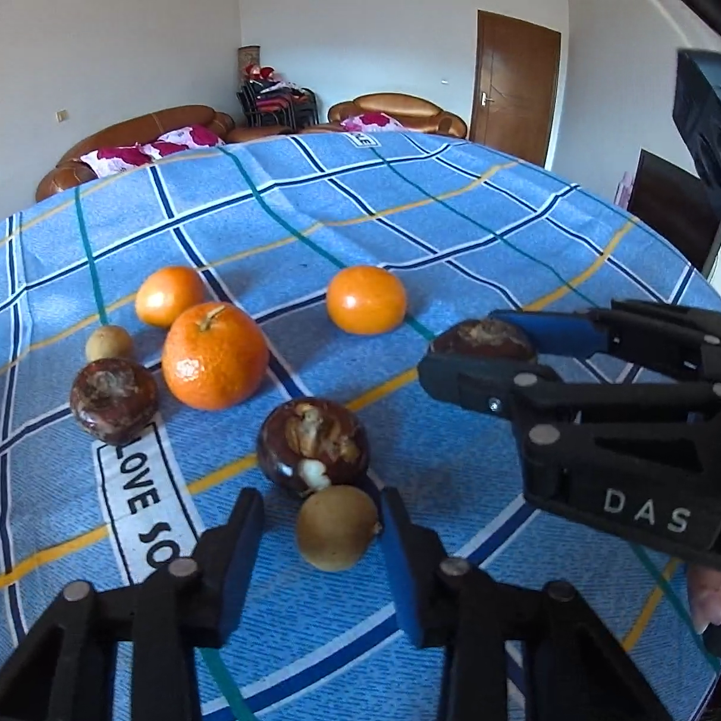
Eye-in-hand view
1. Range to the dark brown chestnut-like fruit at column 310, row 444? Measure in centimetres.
11.9 centimetres
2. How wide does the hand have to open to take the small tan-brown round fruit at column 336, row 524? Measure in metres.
0.024 metres
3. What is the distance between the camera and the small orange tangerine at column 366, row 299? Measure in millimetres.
167 millimetres
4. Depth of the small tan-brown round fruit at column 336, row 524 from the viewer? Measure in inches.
4.0 inches
